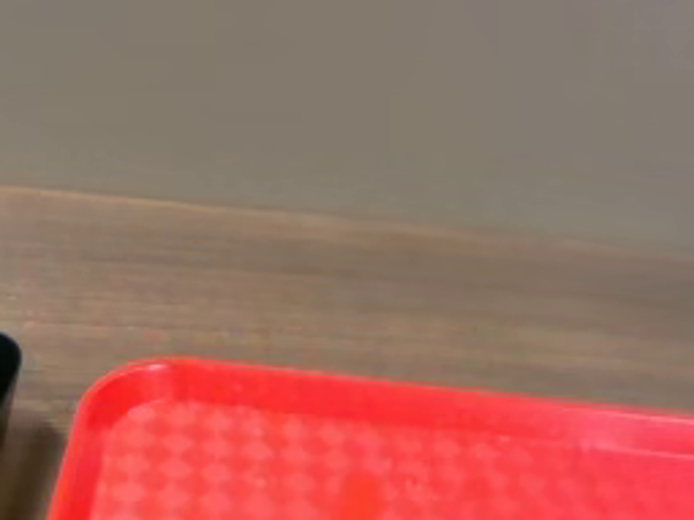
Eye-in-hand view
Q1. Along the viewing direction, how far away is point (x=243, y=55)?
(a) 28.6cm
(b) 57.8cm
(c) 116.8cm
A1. b

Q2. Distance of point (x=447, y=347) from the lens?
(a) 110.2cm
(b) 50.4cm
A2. b

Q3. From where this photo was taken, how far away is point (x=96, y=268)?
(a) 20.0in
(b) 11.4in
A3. a

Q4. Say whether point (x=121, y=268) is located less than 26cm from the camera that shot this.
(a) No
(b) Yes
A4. a

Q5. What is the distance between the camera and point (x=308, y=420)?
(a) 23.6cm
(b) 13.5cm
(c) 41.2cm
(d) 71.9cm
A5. c

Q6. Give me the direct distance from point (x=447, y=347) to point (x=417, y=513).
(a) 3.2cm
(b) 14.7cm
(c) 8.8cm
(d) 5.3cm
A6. b

